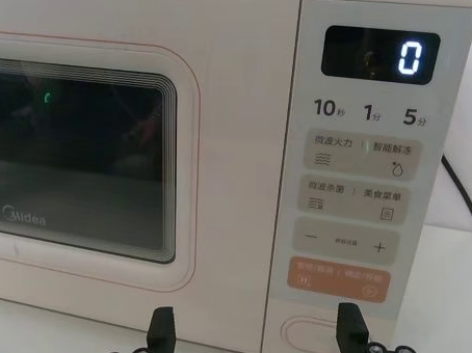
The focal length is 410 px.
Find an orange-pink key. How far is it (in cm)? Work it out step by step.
Location: (340, 276)
Opposite edges: (289, 270), (387, 288)
Apparent span = √((387 - 289)² + (288 - 270)²) = 100 px
Real span ≈ 5.8 cm
Depth = focal length · real span / apparent span = 410 · 5.8 / 100 = 23.8 cm
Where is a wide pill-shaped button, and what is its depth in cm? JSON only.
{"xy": [314, 332], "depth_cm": 26.3}
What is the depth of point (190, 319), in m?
0.284
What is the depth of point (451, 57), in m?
0.190
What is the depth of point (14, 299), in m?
0.318
